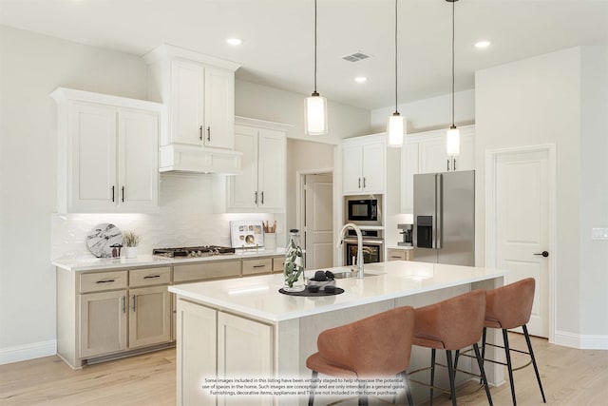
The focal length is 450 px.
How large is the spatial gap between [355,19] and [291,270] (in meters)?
2.38

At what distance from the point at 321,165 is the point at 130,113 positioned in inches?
153

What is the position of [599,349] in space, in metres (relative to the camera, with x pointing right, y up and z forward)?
(2.89, -1.43, 4.42)

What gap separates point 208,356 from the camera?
253 cm

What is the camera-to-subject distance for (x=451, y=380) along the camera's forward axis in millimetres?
2613

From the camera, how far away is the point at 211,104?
4746 millimetres

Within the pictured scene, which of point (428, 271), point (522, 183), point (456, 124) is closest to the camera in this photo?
point (428, 271)

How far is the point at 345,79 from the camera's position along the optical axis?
555 cm

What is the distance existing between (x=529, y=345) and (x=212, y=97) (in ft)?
12.0

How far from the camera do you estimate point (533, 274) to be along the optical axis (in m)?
4.90

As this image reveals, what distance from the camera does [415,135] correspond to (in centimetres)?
619

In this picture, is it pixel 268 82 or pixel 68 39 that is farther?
pixel 268 82

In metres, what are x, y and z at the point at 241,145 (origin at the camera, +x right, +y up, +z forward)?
(-0.72, 0.67, 5.24)

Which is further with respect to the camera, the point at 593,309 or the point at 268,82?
the point at 268,82

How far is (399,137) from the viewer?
316 centimetres

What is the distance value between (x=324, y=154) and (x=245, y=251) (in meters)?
2.97

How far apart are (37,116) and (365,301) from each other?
3.50 m

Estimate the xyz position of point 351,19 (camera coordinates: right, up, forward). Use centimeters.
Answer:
(41, 155, 383)

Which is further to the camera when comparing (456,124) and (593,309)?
(456,124)

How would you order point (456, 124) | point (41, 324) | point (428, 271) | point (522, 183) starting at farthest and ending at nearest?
point (456, 124) > point (522, 183) > point (41, 324) > point (428, 271)

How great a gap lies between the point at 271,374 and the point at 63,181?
9.84ft

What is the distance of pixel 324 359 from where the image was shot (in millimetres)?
2225

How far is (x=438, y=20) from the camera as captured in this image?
12.6ft
